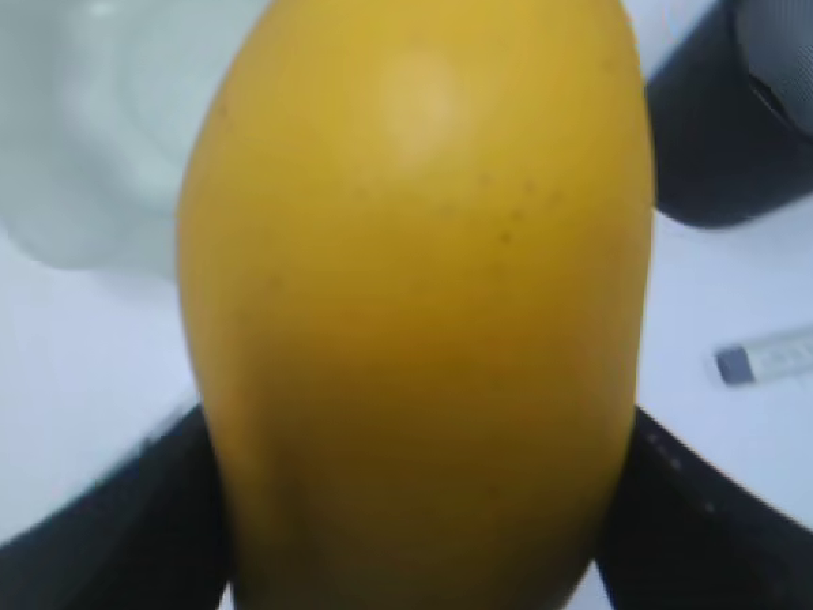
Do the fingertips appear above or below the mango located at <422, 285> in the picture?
Below.
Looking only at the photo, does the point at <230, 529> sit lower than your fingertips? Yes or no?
Yes.
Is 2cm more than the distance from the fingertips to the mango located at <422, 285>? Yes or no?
No.
